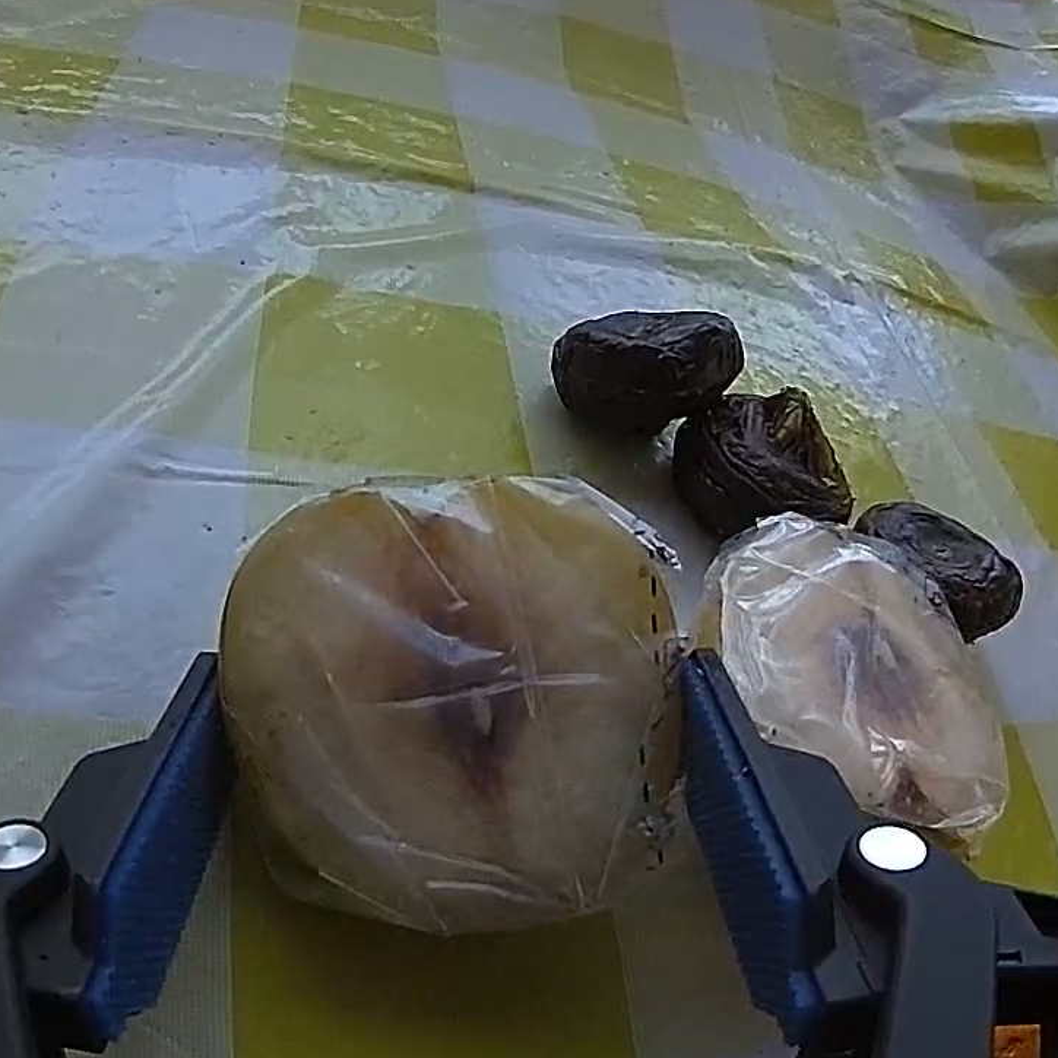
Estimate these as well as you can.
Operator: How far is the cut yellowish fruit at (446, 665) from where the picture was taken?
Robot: About 11.0 centimetres from the camera.
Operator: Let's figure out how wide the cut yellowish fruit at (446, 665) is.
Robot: 5.7 centimetres, roughly.
